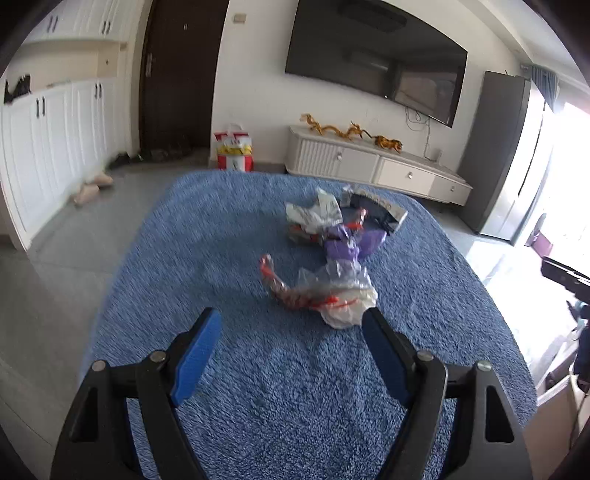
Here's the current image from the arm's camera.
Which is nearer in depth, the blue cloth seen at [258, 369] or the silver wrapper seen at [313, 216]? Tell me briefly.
The blue cloth.
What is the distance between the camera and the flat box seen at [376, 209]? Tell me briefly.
About 38.7 centimeters.
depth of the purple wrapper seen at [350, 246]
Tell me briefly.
About 26.9 centimeters from the camera.
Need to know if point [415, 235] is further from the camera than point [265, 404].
Yes.
